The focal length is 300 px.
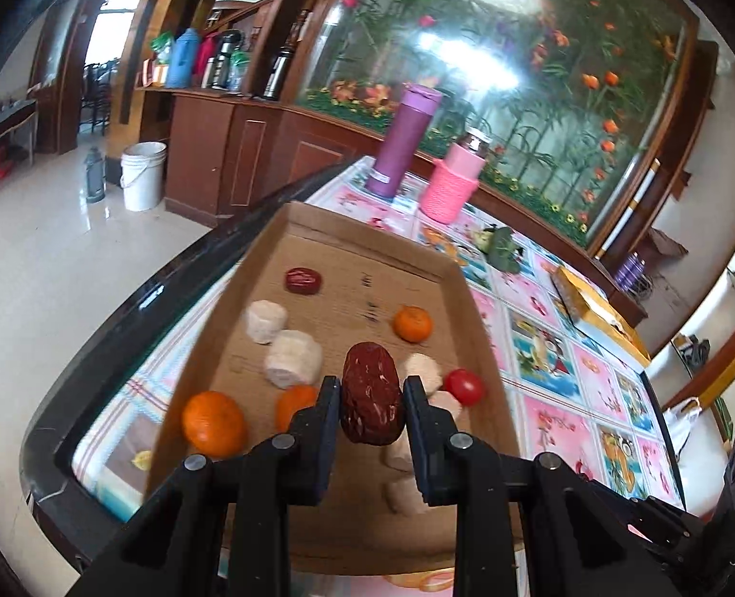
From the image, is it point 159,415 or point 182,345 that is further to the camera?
point 182,345

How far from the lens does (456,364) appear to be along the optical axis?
0.842ft

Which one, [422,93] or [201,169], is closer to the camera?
[422,93]

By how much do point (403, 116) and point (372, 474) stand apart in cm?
49.7

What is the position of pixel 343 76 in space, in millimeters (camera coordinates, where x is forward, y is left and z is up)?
(1114, 118, 1066)

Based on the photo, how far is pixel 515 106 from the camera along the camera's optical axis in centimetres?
105.4

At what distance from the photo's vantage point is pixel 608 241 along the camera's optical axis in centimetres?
134.3

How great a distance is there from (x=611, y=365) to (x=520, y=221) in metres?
1.047

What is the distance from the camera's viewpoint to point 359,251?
1.070 ft

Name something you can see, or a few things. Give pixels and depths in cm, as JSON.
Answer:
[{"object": "large red date", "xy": [372, 400], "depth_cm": 10.1}, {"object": "cherry tomato", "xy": [464, 387], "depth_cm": 20.4}, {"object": "cardboard tray", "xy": [321, 224], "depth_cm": 30.9}]

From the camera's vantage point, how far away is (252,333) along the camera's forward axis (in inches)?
7.53

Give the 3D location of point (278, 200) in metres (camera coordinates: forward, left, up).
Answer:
(0.364, 0.119, 0.131)

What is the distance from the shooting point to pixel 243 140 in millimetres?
1203

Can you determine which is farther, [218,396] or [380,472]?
[380,472]

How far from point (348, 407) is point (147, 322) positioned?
166 mm

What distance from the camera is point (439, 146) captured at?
1247 millimetres

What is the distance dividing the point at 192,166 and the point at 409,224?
139.9 cm

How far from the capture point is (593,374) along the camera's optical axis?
0.350 meters
